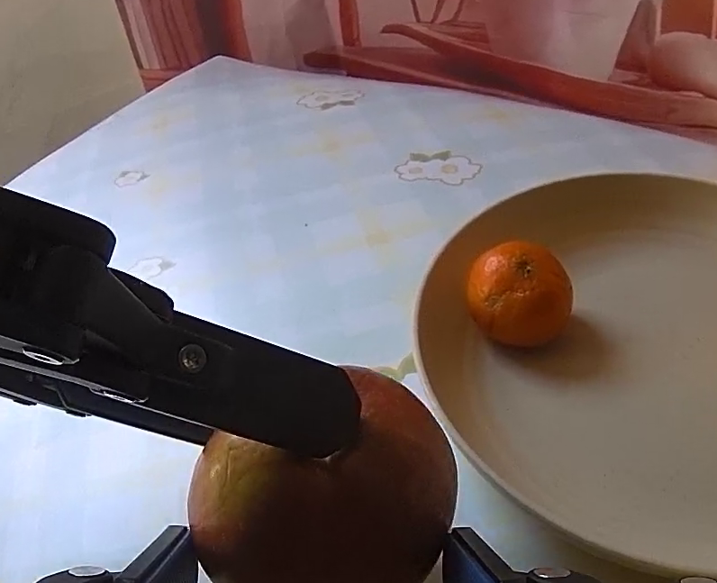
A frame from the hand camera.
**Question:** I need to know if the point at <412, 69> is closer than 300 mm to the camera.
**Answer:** No

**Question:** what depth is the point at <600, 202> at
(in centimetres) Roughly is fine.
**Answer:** 28 cm

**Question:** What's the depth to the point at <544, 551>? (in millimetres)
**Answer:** 183 mm

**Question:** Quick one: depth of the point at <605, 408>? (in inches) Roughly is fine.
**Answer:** 9 in

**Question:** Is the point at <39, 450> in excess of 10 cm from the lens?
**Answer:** Yes

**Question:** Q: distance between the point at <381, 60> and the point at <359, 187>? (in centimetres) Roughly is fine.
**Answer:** 30 cm

